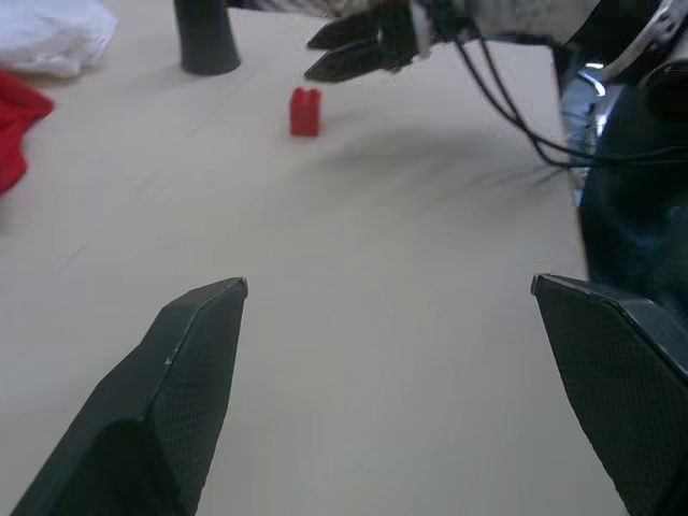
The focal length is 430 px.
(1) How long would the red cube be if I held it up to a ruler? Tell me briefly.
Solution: A ruler laid along the red cube would read about 4.8 cm.
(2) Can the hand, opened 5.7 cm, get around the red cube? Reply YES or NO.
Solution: YES
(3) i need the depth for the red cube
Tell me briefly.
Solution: From the viewpoint of this photo, the red cube is 41.7 cm away.
